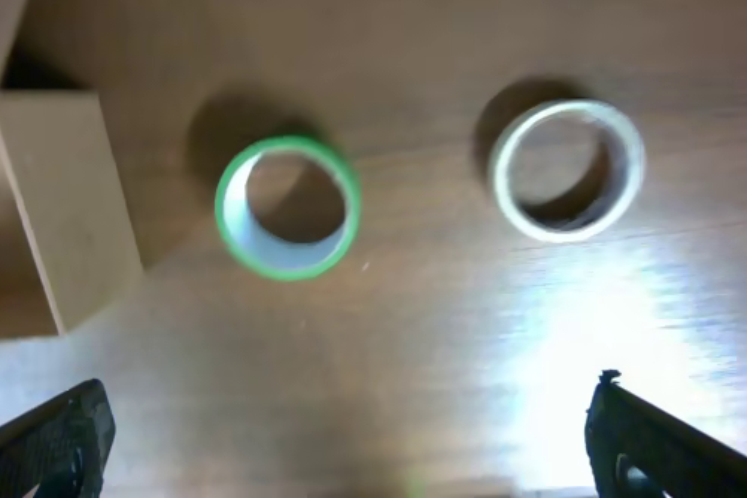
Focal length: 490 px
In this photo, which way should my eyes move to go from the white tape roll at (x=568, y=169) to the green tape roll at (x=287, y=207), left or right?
Left

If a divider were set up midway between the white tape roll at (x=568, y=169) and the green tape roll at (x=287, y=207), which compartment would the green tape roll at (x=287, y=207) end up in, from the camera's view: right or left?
Left

